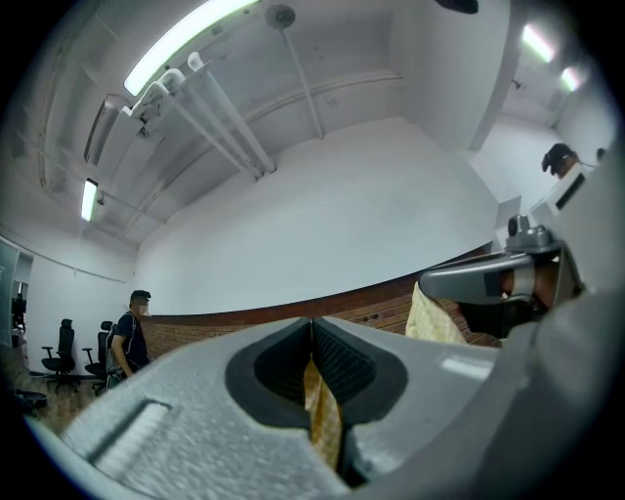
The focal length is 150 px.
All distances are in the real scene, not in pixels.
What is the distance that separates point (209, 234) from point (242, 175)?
842 mm

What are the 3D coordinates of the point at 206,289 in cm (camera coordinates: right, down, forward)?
(-108.9, 43.9, 129.3)

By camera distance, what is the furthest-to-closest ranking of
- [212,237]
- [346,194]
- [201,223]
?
[201,223] > [212,237] > [346,194]

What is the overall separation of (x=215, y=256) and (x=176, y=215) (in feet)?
5.276

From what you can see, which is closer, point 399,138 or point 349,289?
point 349,289

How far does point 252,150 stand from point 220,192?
28.93 inches

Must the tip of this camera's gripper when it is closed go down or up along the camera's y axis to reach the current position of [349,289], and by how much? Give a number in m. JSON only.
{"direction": "down", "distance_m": 0.231}

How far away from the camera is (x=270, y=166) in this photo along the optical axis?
144.8 centimetres

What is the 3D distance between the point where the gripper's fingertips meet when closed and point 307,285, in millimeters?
948

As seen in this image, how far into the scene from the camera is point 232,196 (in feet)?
5.164

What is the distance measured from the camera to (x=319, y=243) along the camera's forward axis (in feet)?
3.598

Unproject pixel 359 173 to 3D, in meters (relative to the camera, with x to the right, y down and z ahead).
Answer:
(0.414, -0.648, 1.185)

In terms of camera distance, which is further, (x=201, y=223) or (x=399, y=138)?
(x=201, y=223)

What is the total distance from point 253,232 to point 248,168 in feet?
2.358

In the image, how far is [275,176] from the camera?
1462mm

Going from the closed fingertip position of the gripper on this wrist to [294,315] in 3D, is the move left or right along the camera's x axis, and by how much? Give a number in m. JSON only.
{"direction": "left", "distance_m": 0.154}

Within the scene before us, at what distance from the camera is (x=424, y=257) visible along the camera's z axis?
85.9 cm

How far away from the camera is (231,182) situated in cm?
168.3

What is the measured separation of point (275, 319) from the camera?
44.87 inches

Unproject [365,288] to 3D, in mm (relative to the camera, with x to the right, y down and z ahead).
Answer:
(362, 285, 953)

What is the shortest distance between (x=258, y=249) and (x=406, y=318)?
1.289 m

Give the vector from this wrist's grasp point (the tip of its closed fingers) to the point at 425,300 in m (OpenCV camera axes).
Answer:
(0.103, -0.001, 0.010)

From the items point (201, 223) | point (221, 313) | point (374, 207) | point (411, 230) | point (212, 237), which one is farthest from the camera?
point (201, 223)

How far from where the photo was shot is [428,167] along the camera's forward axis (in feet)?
3.350

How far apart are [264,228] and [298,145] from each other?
42.54 inches

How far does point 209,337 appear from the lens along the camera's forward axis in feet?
4.153

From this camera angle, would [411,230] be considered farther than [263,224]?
No
